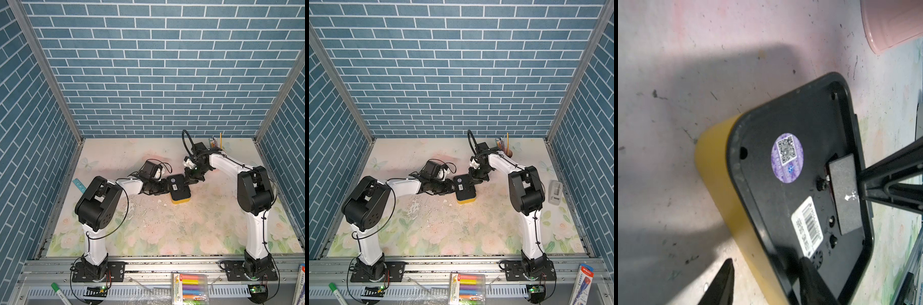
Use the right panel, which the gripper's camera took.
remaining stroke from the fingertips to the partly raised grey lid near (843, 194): 3.3 cm.
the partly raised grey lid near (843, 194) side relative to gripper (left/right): Right.
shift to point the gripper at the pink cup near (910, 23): Right: 15.6 cm, up: 12.9 cm.
